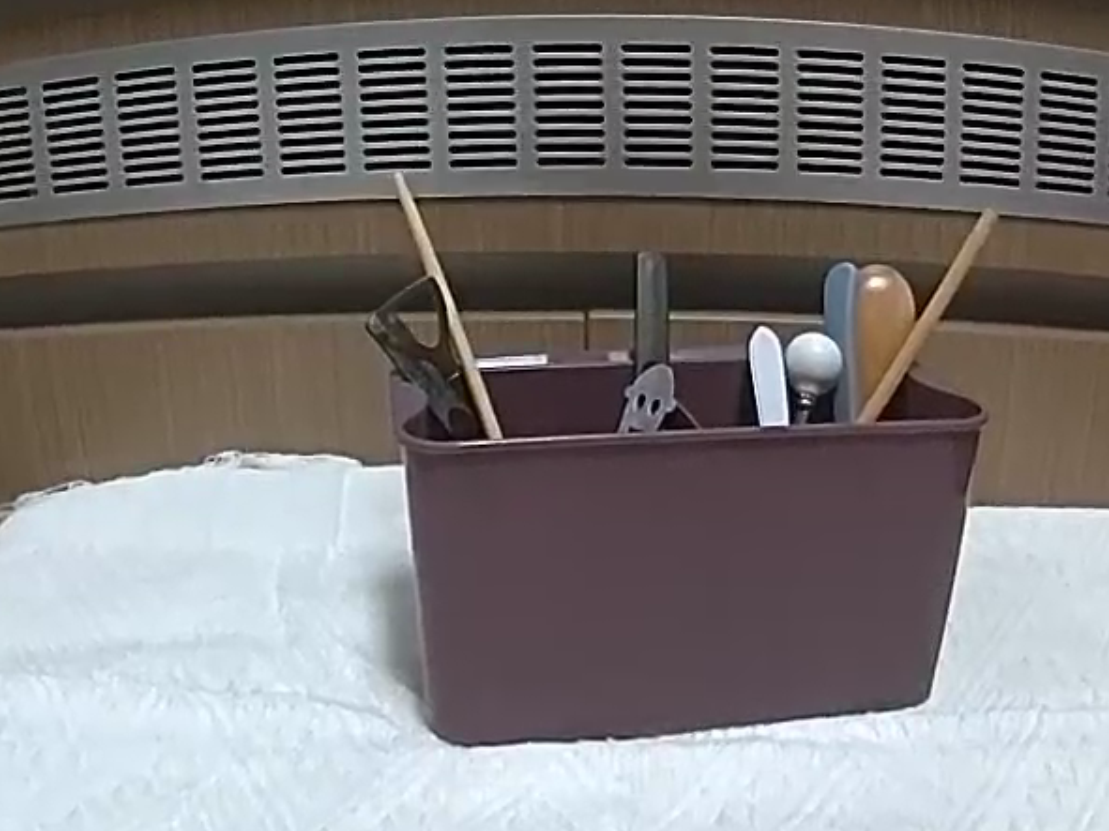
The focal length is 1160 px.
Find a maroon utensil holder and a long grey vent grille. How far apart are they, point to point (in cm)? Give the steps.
Maroon utensil holder: at (607, 582), depth ≈ 34.7 cm
Long grey vent grille: at (481, 107), depth ≈ 46.6 cm
Offset across the image ≈ 20.2 cm
Depth offset = 46.6 - 34.7 = 11.9 cm
Straight-line distance = √(offset across the image² + depth offset²) = √(20.2² + 11.9²) = 23.4 cm
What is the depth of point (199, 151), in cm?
49.2
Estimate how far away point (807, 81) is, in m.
0.44
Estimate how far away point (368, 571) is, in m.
0.48
